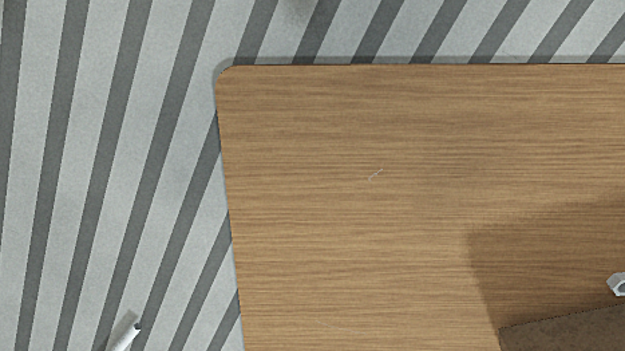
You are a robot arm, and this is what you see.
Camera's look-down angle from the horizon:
61 deg
